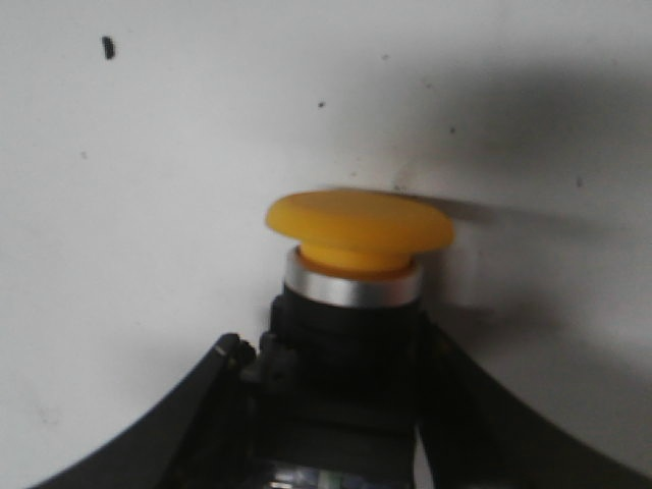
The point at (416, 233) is 3.0cm above the table.
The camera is 12.5cm above the table.
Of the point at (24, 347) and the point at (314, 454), the point at (314, 454) is higher.
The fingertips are 1.8cm off the table.
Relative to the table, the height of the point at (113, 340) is 0.0cm.
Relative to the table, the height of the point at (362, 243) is 3.7cm.
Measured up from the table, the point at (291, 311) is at 3.3cm.
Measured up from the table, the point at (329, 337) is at 3.7cm.
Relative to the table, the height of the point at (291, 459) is 4.2cm.
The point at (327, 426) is 3.9cm above the table.
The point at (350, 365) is 3.6cm above the table.
